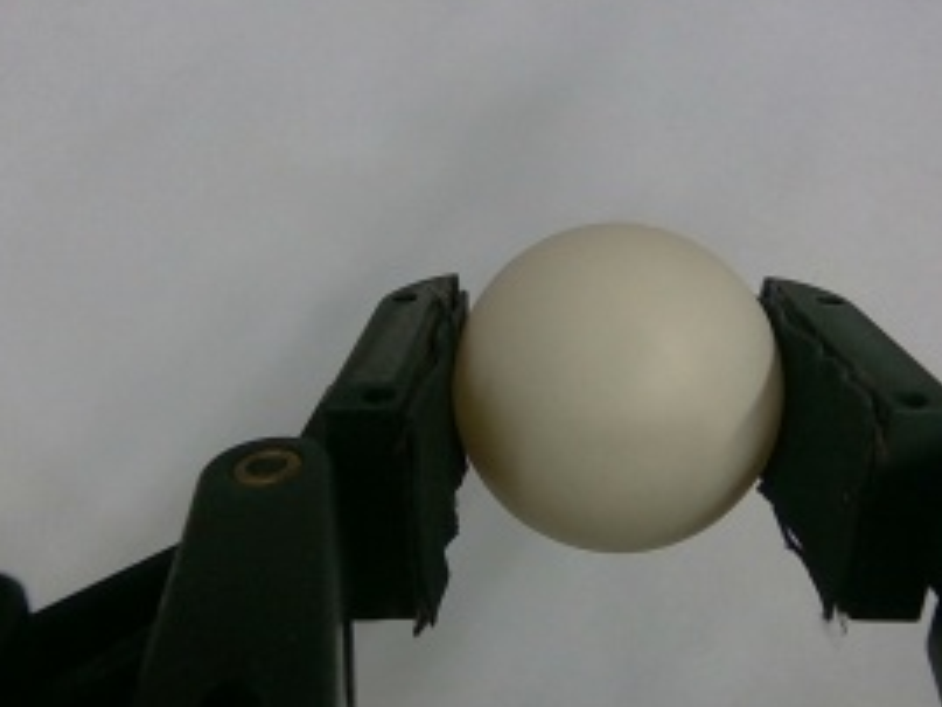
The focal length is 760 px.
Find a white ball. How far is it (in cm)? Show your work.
Pixel: (618, 369)
Opposite edges: (456, 388), (779, 388)
Size in pixels = 779 - 456 = 323 px
Actual size: about 3.3 cm
Depth = focal length * actual size / size in pixels = 760 * 3.3 / 323 = 7.8 cm
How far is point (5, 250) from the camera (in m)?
0.222
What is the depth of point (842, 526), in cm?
6.7
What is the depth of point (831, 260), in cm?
22.0
